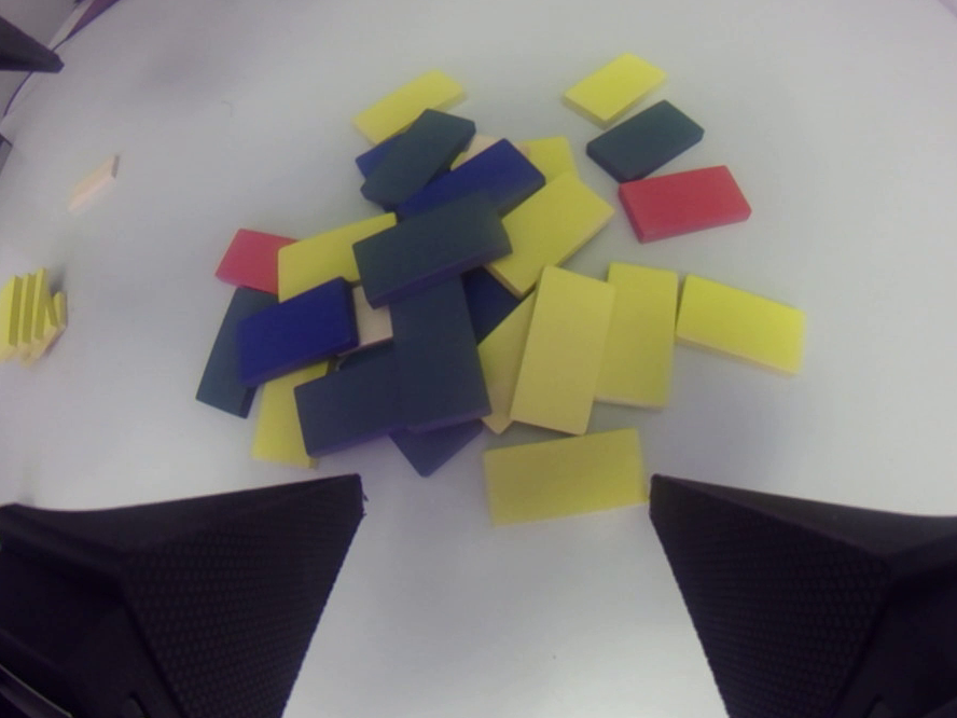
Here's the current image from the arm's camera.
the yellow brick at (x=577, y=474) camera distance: 0.13 metres
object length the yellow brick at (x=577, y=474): 0.04 metres
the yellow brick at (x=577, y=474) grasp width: 0.02 metres
